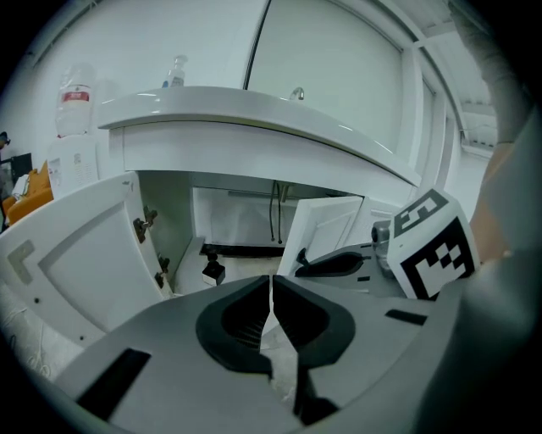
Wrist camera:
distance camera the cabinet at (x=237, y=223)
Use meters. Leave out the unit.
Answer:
0.837
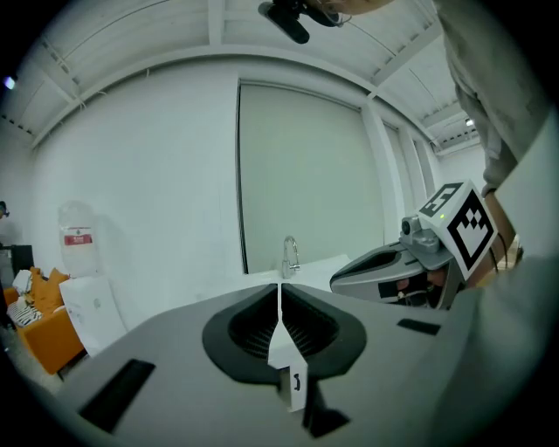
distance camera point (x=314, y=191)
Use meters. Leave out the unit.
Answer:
1.072
